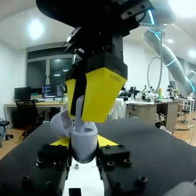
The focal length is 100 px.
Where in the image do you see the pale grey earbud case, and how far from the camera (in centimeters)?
(85, 142), 8.1 centimeters

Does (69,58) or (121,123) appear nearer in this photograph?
(121,123)

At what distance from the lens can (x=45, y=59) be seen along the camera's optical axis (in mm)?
2713

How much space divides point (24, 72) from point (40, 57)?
74.5 cm

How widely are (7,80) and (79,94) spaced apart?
3.03m

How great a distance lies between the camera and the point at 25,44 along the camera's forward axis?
6.993 ft

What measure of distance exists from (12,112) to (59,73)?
1.86 metres

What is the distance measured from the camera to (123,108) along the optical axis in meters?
2.43

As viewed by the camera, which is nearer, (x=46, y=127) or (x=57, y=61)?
(x=46, y=127)

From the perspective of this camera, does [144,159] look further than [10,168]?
Yes

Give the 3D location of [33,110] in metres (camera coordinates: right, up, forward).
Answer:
(-1.128, -0.237, 1.533)

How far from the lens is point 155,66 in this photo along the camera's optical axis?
2.92m

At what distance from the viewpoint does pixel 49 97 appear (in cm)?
233.5

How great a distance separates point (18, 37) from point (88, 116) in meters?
2.99

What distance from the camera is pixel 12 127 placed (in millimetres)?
1987

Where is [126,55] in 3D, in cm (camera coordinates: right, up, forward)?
(87.1, 123.5, 273.9)

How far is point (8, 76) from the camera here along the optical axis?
1937mm

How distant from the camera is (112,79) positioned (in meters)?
0.07
